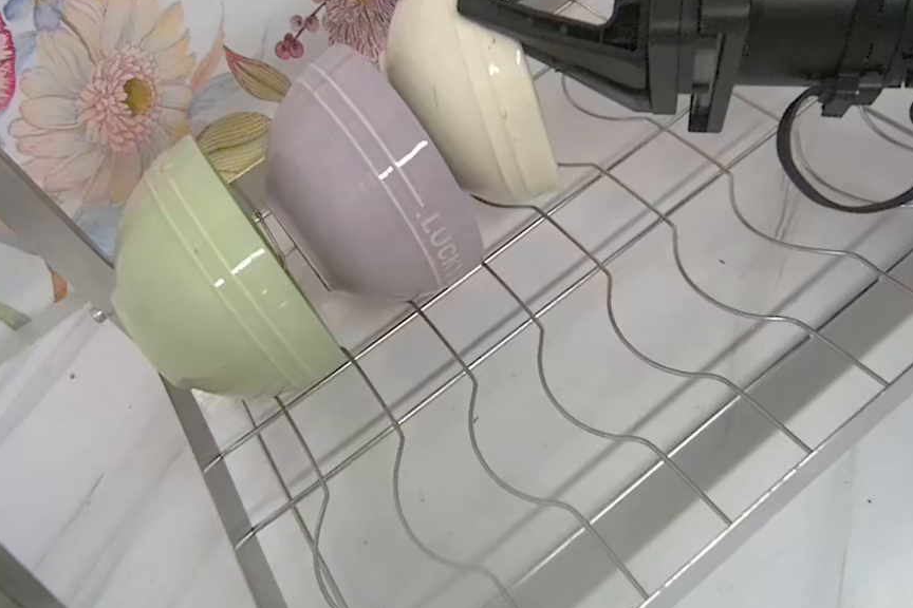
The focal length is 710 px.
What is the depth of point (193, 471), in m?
0.370
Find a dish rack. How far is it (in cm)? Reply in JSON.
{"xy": [558, 430], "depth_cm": 32.9}
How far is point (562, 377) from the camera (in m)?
0.343
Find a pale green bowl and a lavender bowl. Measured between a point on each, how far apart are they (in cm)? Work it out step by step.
Pale green bowl: pixel (220, 320), depth ≈ 27.2 cm
Lavender bowl: pixel (368, 197), depth ≈ 28.1 cm
Difference in the image plane ≈ 7.1 cm
Depth difference = 28.1 - 27.2 = 0.9 cm
Distance = √(difference in the image plane² + depth difference²) = √(7.1² + 0.9²) = 7.2 cm
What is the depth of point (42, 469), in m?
0.398
